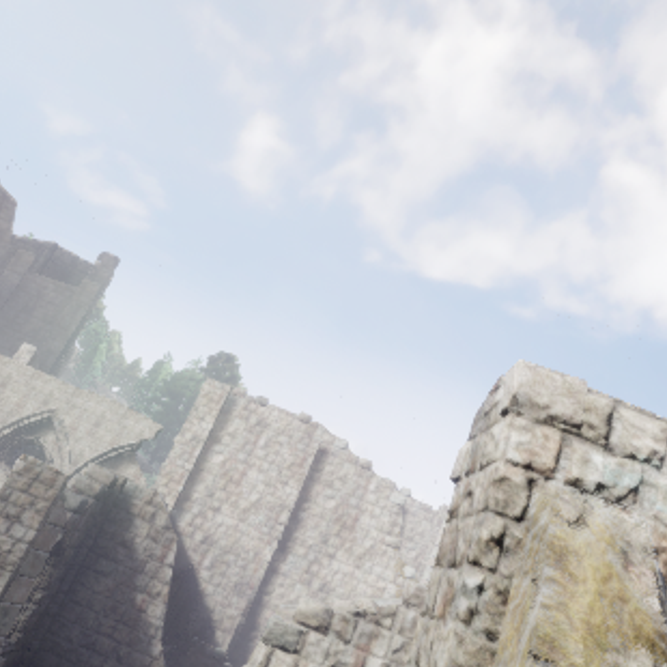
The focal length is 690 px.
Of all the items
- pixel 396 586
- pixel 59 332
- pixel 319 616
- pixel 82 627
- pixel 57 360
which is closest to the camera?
pixel 319 616

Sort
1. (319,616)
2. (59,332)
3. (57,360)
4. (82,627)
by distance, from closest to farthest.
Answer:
(319,616)
(82,627)
(59,332)
(57,360)

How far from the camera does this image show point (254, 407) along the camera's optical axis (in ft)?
113

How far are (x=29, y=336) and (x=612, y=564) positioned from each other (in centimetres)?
5475

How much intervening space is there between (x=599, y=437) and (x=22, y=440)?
32.8m

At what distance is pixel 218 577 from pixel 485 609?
2969 cm

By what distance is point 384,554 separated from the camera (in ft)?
107

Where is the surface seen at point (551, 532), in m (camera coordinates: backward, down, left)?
(-4.15, 1.19, -1.33)

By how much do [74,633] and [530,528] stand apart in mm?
21107

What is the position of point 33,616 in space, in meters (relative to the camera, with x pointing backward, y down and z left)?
(-20.88, 7.88, 8.29)

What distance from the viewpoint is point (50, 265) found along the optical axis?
209 feet

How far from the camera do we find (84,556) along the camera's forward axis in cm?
2253

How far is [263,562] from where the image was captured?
31920mm

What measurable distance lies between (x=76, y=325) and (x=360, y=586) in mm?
32841

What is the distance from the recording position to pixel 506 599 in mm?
4459

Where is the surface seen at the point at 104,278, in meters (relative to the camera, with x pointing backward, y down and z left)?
(-60.12, -4.80, 19.07)

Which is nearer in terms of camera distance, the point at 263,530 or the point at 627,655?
the point at 627,655

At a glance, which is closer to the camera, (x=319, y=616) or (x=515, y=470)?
(x=515, y=470)

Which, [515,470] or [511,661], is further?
[515,470]

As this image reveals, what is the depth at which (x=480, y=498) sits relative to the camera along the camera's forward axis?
495 cm

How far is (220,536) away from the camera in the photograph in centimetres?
3266

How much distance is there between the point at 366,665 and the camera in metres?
12.9

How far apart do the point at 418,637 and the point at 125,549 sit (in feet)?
63.5
